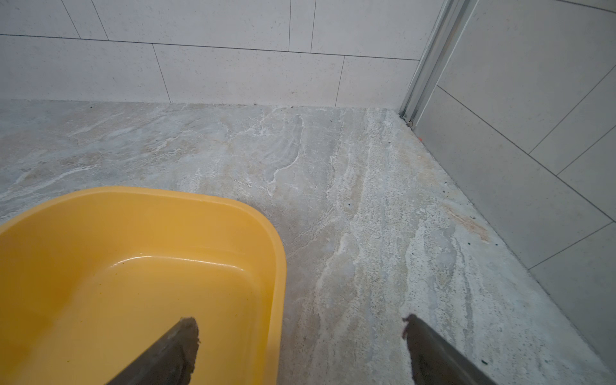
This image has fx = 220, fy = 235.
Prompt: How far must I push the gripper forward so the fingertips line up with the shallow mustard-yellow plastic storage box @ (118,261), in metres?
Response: Around 0.077 m forward.

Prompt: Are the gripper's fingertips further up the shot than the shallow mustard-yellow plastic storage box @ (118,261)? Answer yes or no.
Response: No.

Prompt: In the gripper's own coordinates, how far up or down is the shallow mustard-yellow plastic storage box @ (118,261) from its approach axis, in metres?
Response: Move 0.032 m down.

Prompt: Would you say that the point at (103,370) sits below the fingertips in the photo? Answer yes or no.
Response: Yes.

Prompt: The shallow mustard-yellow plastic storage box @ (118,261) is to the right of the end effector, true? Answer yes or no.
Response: no

